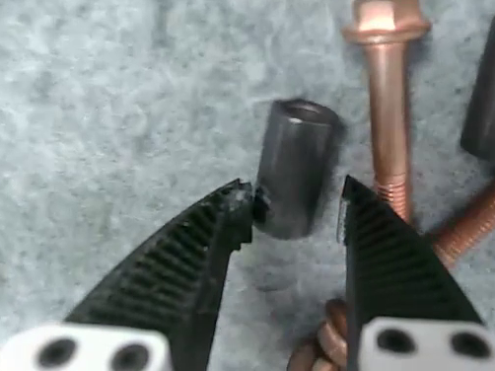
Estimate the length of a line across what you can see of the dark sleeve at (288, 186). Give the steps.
True span ≈ 3.8 cm
Opposite edges: (276, 237), (311, 102)
Apparent span = sqrt((311 - 276)^2 + (237 - 102)^2) = 139 px
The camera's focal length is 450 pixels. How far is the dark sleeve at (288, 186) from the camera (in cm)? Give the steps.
Distance from the camera = focal length * true span / apparent span = 450 * 3.8 / 139 = 12.3 cm
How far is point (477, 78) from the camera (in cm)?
11.2
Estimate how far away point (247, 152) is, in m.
0.130
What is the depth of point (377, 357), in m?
0.073
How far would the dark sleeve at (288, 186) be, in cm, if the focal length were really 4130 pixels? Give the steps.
Distance from the camera = focal length * true span / apparent span = 4130 * 3.8 / 139 = 112.9 cm
